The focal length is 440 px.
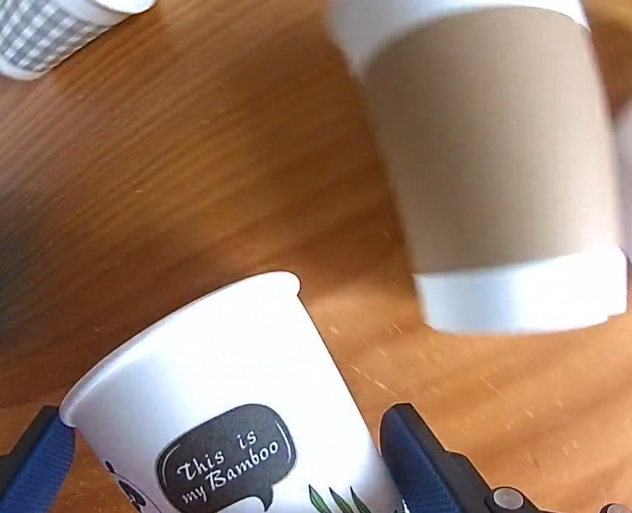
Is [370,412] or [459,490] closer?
[459,490]

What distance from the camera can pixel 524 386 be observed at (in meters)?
0.118

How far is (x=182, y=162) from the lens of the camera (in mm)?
167

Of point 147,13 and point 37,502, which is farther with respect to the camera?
point 147,13

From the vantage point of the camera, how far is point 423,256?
3.46 inches

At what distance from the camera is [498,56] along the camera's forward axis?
74mm

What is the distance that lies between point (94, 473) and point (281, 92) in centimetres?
18.4

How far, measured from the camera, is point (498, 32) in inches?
2.89

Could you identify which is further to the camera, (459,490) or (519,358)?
(519,358)

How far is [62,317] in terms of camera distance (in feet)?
0.587

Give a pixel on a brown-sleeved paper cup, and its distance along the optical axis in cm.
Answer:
[484,131], 7.7 cm

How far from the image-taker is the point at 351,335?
0.138 meters

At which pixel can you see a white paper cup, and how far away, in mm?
(244, 463), 81 mm

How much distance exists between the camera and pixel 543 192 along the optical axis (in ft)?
0.249

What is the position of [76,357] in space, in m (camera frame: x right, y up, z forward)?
(-0.108, -0.045, 0.173)

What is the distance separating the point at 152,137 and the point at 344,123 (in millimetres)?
85

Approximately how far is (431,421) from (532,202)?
0.078 metres

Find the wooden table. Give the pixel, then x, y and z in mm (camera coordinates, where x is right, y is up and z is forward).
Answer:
[223,145], at (-35, 43, 162)

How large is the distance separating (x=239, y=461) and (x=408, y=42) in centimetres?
9.0

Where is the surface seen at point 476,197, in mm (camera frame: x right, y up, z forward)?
(31, 11, 79)
